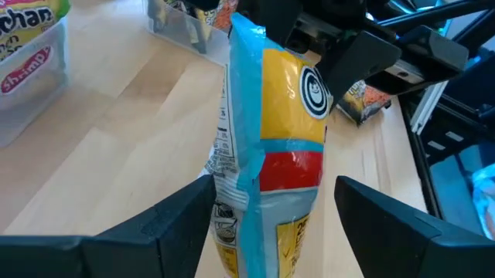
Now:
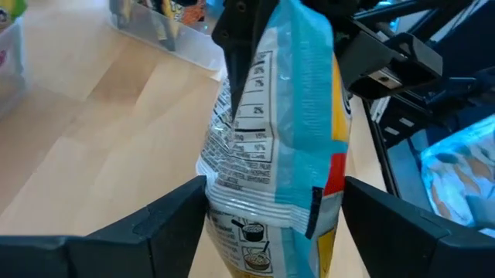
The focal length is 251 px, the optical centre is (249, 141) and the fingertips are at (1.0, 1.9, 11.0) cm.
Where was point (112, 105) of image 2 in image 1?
[142, 102]
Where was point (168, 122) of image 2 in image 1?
[194, 121]
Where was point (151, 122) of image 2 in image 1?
[178, 120]
